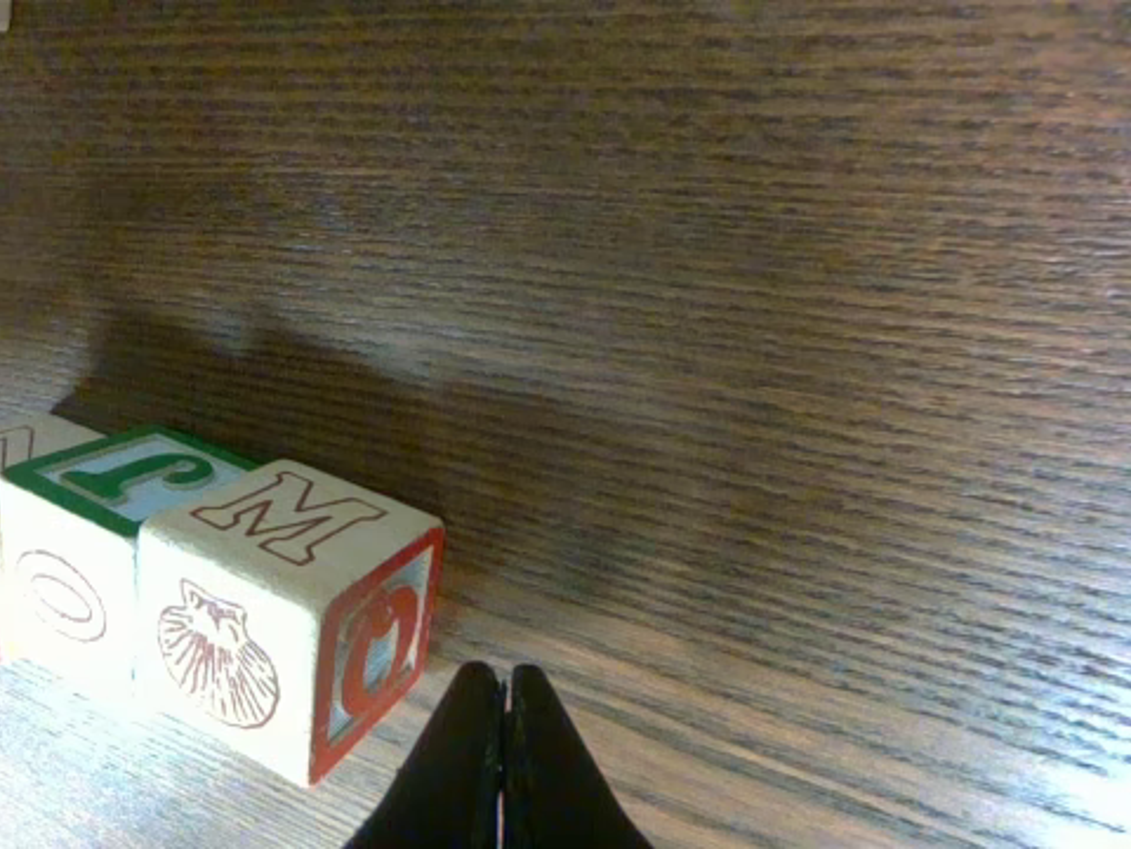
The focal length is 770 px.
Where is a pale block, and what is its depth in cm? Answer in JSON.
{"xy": [293, 564], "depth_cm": 9.7}
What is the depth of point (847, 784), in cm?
9.9
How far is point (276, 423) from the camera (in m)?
0.126
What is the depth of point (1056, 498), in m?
0.081
